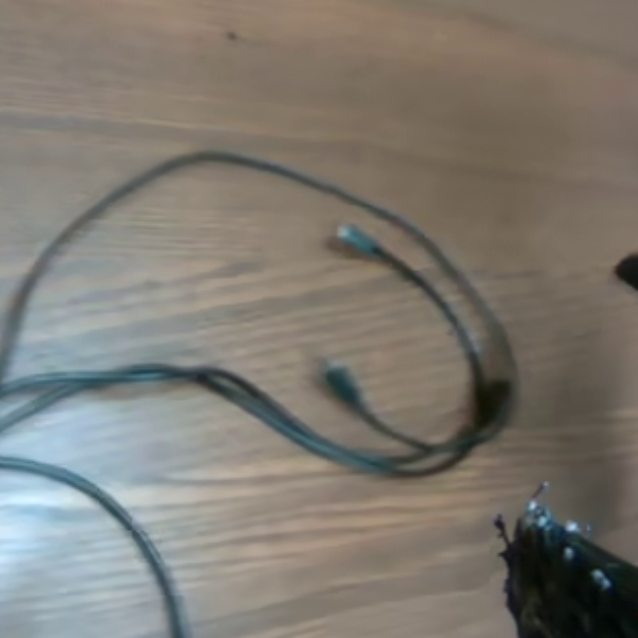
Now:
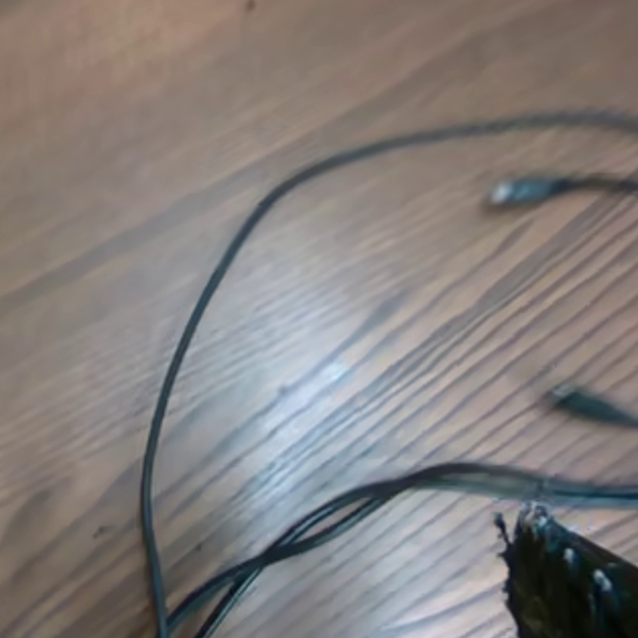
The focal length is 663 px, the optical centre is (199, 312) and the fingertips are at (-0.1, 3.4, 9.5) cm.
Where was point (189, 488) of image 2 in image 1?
[52, 314]
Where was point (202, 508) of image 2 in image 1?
[54, 332]
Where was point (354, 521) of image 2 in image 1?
[159, 392]
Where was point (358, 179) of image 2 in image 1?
[256, 181]
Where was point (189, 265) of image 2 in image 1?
[115, 166]
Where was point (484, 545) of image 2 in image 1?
[242, 449]
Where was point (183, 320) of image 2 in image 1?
[94, 200]
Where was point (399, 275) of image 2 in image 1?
[255, 251]
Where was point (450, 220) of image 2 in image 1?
[301, 237]
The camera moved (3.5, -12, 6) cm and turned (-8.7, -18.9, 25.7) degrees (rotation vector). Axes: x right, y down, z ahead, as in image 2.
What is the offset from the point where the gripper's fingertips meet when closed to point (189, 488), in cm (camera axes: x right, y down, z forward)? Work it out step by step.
Match in image 1: (52, 314)
Lens distortion: small
Without the rotation = (52, 314) rotated by (8.7, 18.9, -25.7) degrees = (259, 231)
Disparity in y = 231 − 488 = -257 px
Pixels from centre = 231 − 312 = -81 px
Depth = (focal length × move down − pixels from centre × move ahead) / disparity = (663 × (-12) − (-81) × 6) / (-257) = (-7956 − (-486)) / (-257) = -7470 / (-257) = 29.1 cm
Right of the camera = (x − centre x) × depth / focal length = (189 − 199) × 29.1 / 663 = -0.4 cm
Down from the camera = (y − centre y) × depth / focal length = (488 − 312) × 29.1 / 663 = 7.7 cm
Offset = (right, down, depth) − fingertips = (-0.4, 7.7, 29.1) − (-0.1, 3.4, 9.5) = (-0.3, 4.3, 19.6) cm
Is that point where the fingertips would close? no
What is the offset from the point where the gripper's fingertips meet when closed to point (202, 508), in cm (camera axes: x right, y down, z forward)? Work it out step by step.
Match in image 1: (54, 332)
Lens distortion: small
Without the rotation = (54, 332) rotated by (8.7, 18.9, -25.7) degrees = (269, 246)
Disparity in y = 246 − 508 = -262 px
Pixels from centre = 246 − 312 = -66 px
Depth = (focal length × move down − pixels from centre × move ahead) / disparity = (663 × (-12) − (-66) × 6) / (-262) = (-7956 − (-396)) / (-262) = -7560 / (-262) = 28.9 cm
Right of the camera = (x − centre x) × depth / focal length = (202 − 199) × 28.9 / 663 = 0.1 cm
Down from the camera = (y − centre y) × depth / focal length = (508 − 312) × 28.9 / 663 = 8.5 cm
Offset = (right, down, depth) − fingertips = (0.1, 8.5, 28.9) − (-0.1, 3.4, 9.5) = (0.2, 5.1, 19.4) cm
Is that point where the fingertips would close? no
